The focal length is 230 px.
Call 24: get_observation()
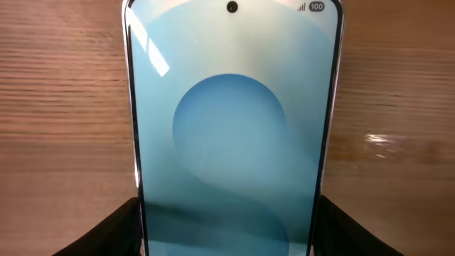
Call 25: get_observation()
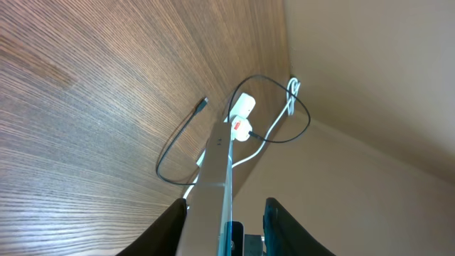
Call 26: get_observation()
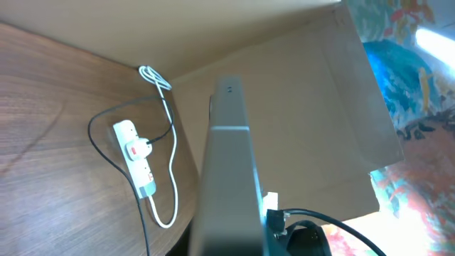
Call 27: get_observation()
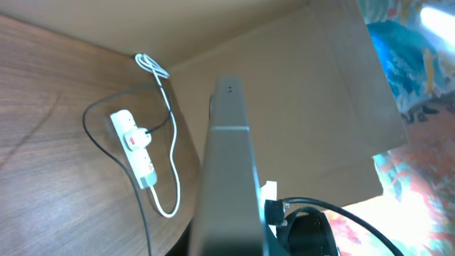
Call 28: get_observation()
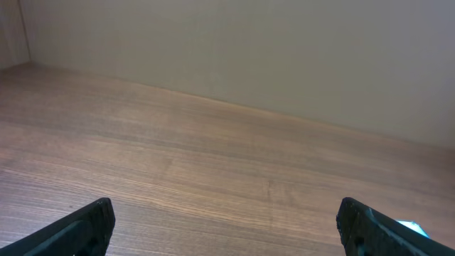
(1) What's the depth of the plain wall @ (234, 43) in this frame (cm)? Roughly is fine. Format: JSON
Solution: {"value_cm": 56}
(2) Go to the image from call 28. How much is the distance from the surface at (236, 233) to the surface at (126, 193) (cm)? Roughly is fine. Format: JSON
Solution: {"value_cm": 15}
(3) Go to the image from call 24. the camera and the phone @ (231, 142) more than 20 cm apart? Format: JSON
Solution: {"value": false}
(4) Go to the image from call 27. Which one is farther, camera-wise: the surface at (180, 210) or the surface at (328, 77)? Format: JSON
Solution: {"value": "surface at (328, 77)"}
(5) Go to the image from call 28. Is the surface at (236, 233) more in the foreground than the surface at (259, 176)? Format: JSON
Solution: {"value": true}
